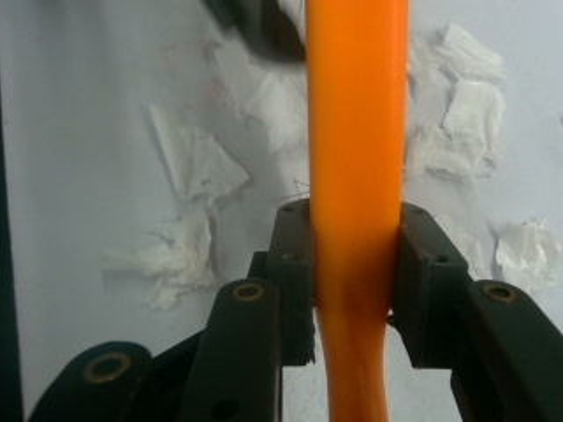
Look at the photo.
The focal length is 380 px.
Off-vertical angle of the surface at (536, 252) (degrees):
86
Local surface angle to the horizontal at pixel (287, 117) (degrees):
1
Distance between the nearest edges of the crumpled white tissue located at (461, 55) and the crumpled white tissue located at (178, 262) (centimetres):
18.2
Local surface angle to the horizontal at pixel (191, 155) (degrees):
1
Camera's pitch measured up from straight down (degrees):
18
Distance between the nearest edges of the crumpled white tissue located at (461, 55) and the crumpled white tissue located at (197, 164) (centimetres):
15.2
